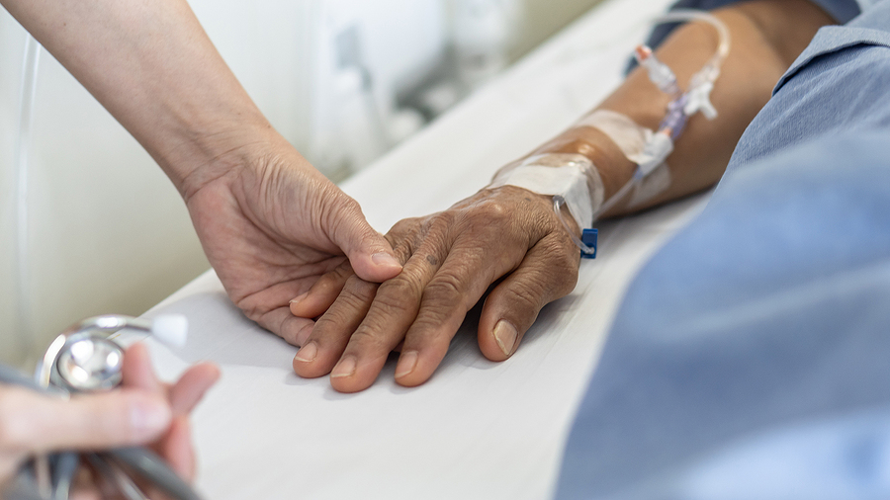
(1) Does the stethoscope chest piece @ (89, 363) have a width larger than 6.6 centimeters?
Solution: no
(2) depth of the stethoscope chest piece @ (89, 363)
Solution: 48.1 centimeters
